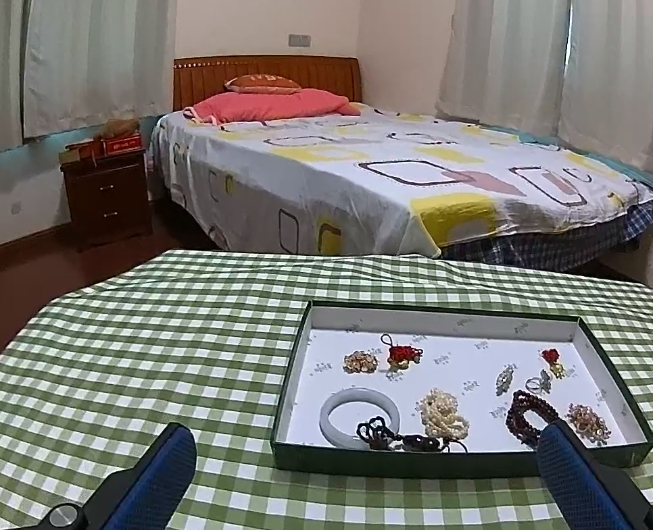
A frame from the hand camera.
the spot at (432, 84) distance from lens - 2.399 m
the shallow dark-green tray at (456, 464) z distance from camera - 0.277 m
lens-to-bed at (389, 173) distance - 0.910 m
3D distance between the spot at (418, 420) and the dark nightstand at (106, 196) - 2.116 m
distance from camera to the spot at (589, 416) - 0.321 m
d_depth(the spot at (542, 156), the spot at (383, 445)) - 1.144 m
